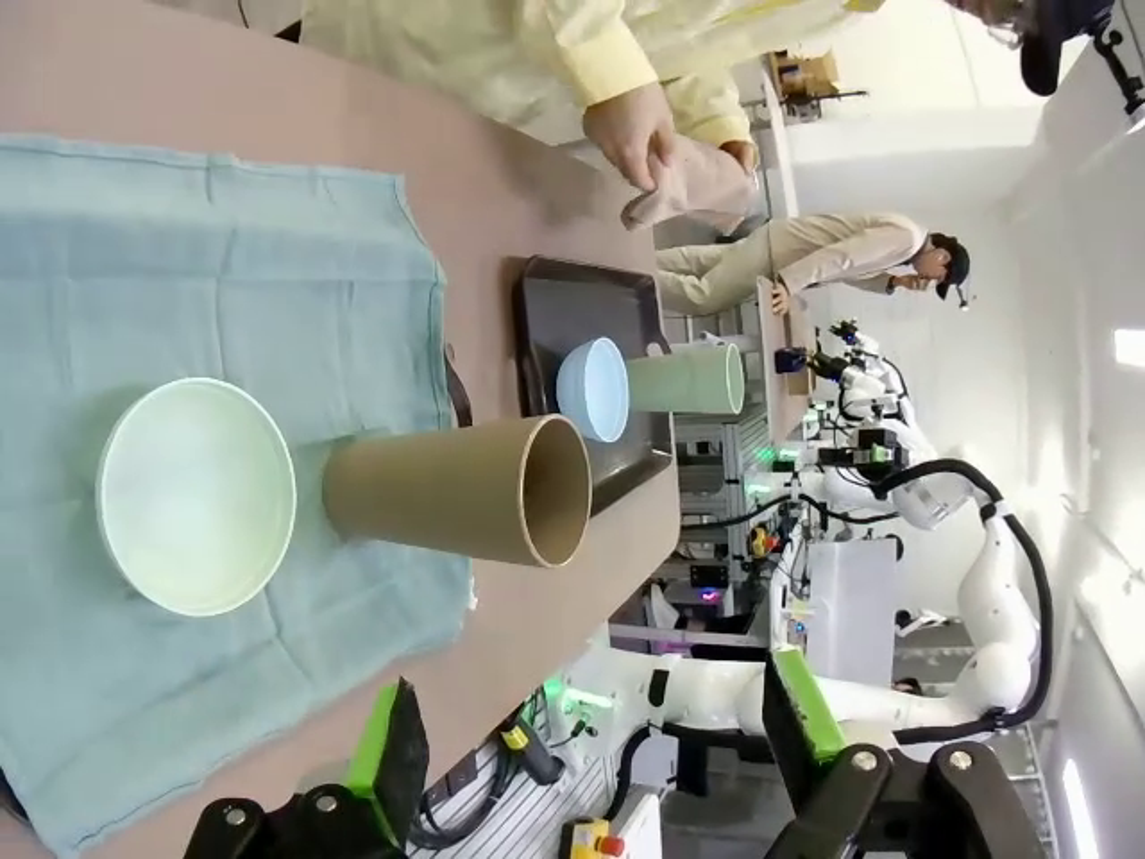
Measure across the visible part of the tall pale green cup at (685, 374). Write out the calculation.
Physical size ≈ 7.7 cm
Edge pixels: (685, 349), (685, 412)
Apparent size = 412 - 349 = 63 px
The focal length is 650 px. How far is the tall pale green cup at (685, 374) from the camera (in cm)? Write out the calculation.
Distance from the camera = focal length · physical size / apparent size = 650 · 7.7 / 63 = 79.4 cm
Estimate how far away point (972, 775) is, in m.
0.087
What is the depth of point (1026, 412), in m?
4.043
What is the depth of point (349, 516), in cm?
40.8
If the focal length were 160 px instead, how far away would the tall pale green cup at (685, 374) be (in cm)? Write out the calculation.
Distance from the camera = focal length · physical size / apparent size = 160 · 7.7 / 63 = 19.6 cm
